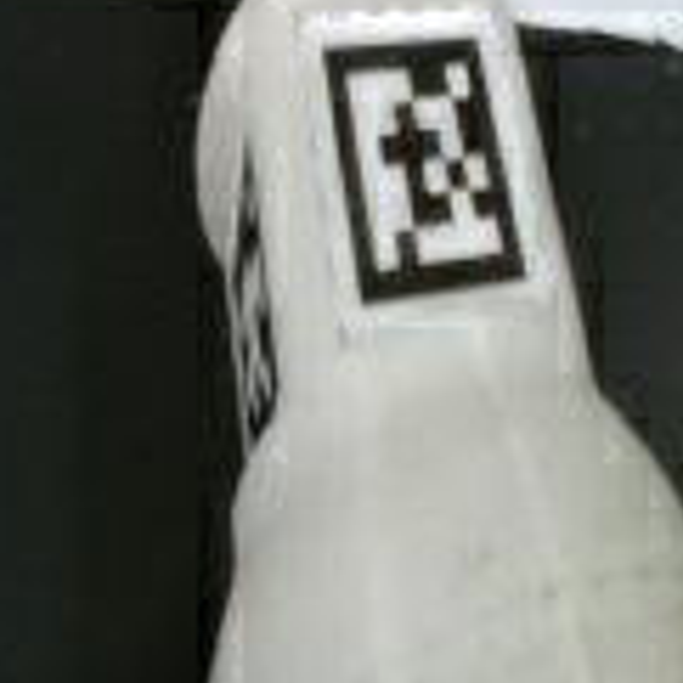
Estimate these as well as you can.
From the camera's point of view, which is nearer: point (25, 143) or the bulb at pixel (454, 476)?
The bulb at pixel (454, 476)
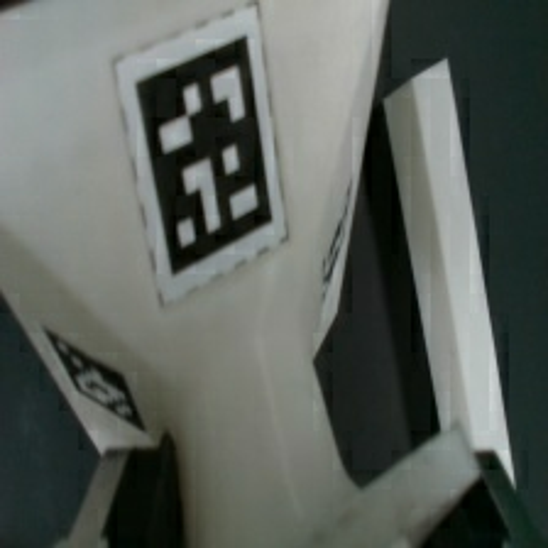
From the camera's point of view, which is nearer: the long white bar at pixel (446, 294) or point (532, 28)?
The long white bar at pixel (446, 294)
